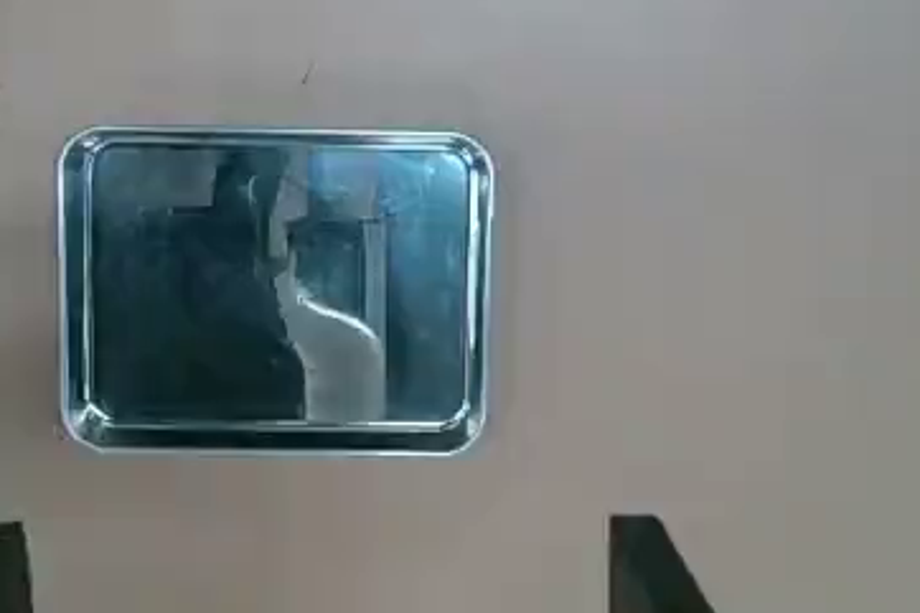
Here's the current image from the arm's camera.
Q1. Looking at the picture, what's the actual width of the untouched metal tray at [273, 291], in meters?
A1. 0.265 meters or so.

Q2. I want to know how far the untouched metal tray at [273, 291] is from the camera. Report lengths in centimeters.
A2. That's 61.7 centimeters.

